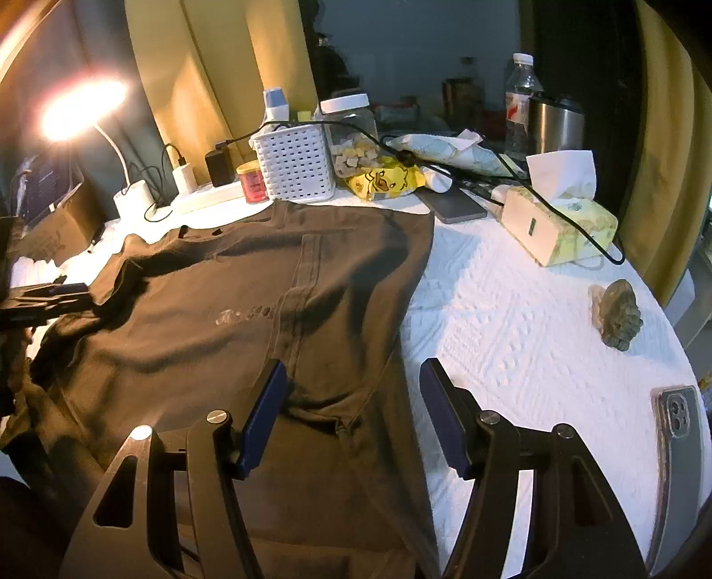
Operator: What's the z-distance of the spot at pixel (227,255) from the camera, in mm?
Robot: 291 mm
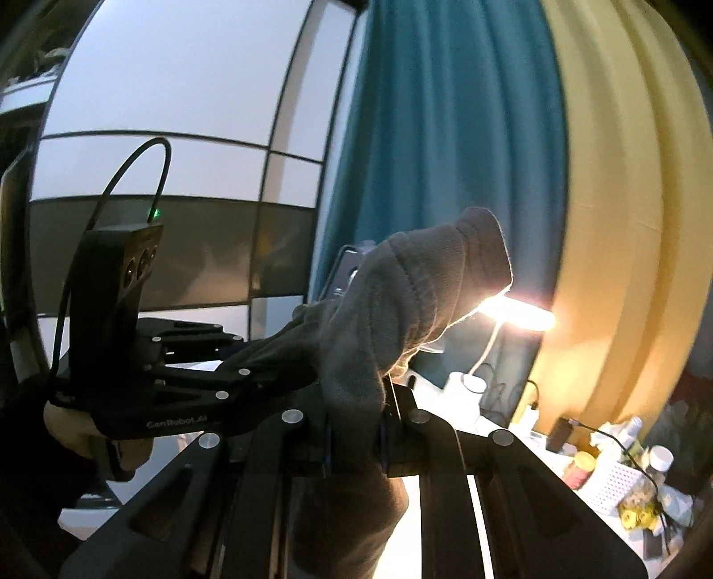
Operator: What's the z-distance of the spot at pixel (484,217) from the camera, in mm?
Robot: 99 mm
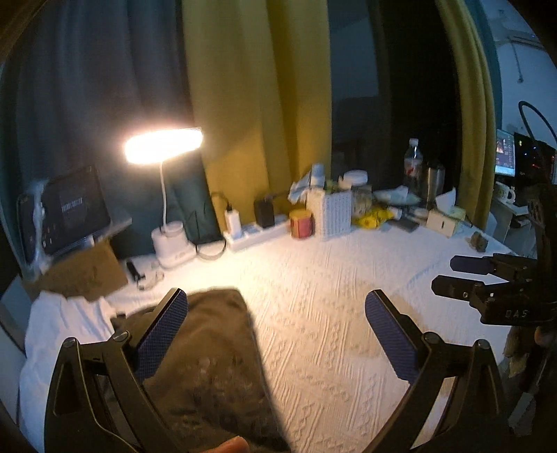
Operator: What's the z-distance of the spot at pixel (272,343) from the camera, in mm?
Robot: 288 mm
